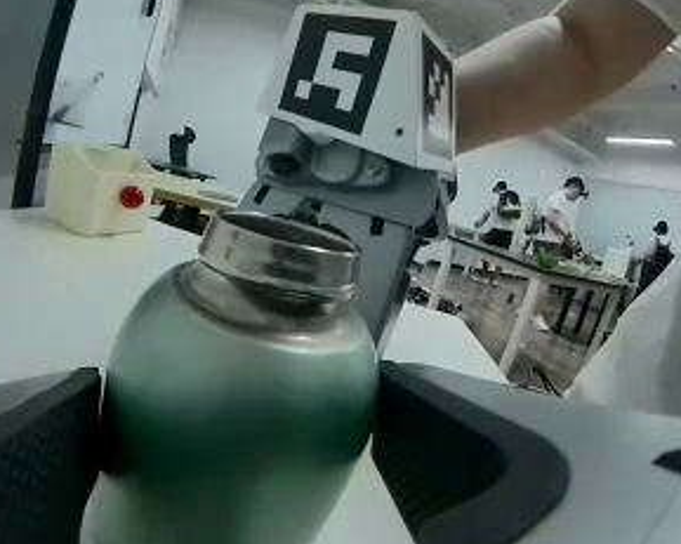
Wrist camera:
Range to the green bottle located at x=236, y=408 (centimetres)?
8.3 centimeters
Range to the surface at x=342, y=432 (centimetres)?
9.9 centimeters
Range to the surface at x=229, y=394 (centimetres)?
8.2 centimeters
